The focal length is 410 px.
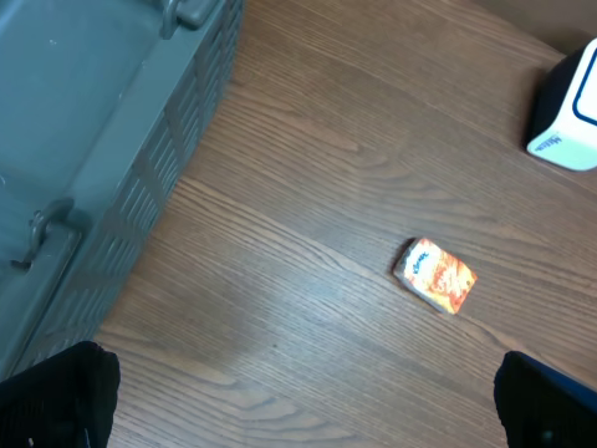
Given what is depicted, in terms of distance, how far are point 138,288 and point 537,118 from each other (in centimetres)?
49.2

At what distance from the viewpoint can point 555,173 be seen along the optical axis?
1.622 ft

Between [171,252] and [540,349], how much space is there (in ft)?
1.392

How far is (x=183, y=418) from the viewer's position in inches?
15.31

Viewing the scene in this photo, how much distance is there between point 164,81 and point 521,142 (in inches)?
17.74

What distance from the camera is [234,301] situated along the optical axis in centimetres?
41.3

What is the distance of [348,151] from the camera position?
0.457m

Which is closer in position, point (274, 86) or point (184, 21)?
point (184, 21)

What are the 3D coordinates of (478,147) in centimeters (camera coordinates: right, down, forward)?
(21.7, -9.3, 48.4)

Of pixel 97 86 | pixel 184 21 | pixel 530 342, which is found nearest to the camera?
pixel 184 21

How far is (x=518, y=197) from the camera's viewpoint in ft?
1.579

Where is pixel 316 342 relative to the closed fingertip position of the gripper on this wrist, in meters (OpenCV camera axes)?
(0.018, 0.089, 0.323)

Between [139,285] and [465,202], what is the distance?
37.0cm

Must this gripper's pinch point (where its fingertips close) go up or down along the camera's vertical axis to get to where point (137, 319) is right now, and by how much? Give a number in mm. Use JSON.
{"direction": "down", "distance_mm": 59}

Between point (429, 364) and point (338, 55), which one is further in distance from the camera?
point (338, 55)

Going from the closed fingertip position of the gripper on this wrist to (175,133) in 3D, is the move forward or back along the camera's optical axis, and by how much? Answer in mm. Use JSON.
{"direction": "forward", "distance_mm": 175}

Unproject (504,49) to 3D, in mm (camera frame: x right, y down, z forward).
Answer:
(264, -225, 512)

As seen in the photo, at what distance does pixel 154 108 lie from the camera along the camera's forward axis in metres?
0.202

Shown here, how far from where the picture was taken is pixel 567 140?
44.4 centimetres

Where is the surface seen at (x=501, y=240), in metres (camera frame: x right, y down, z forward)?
(0.239, 0.020, 0.469)

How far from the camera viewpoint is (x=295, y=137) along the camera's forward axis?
45.0 cm

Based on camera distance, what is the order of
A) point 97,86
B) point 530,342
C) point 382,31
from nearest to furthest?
point 97,86
point 530,342
point 382,31

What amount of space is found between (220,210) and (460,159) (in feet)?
0.939

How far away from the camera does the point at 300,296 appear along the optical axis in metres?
0.423

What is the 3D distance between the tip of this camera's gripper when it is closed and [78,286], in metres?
0.172

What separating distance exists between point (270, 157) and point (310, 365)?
0.223 m

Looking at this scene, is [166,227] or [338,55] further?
[338,55]
